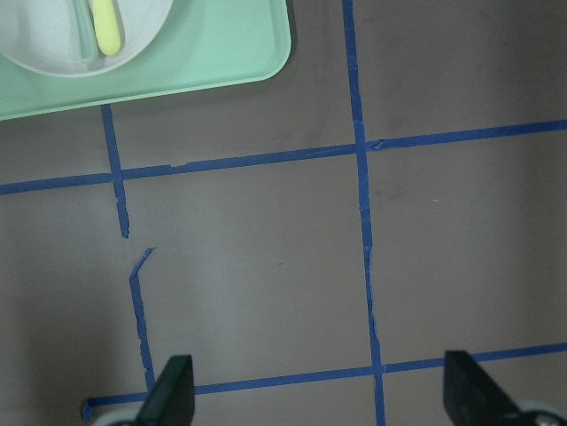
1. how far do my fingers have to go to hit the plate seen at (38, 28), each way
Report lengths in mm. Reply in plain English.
My fingers reach the plate seen at (38, 28) once I move 246 mm to the left, 208 mm up and 244 mm forward.
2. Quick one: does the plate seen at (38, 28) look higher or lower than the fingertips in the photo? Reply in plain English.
The plate seen at (38, 28) is higher in the photo.
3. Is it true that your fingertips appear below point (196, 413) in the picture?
No.
